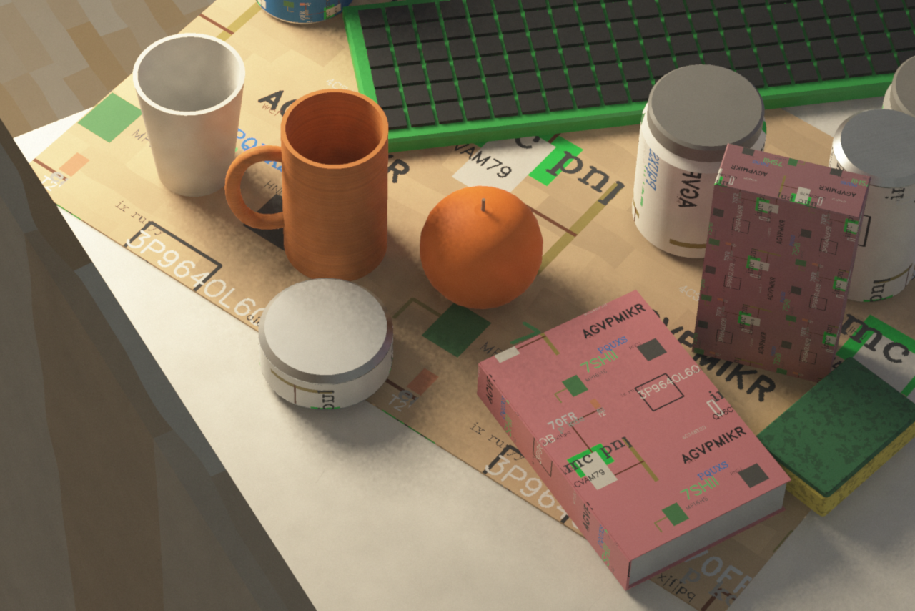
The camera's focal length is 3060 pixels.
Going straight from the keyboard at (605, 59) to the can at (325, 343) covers 0.32 metres.
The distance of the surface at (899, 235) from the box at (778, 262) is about 0.11 metres.
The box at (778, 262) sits 1.87 metres from the camera.
